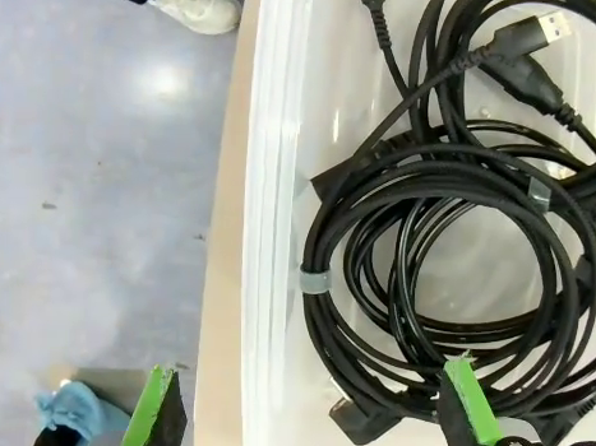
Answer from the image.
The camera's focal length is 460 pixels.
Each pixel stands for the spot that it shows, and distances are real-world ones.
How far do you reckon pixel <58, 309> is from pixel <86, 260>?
About 0.22 meters.
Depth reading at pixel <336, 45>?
About 0.22 meters.
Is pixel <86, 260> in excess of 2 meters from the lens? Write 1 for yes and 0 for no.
0
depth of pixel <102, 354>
About 1.33 meters.
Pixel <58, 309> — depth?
About 1.30 meters.
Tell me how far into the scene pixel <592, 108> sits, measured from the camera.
About 0.23 meters.
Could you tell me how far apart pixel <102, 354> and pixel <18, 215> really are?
About 0.51 meters.
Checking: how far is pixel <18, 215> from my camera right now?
About 1.22 meters.
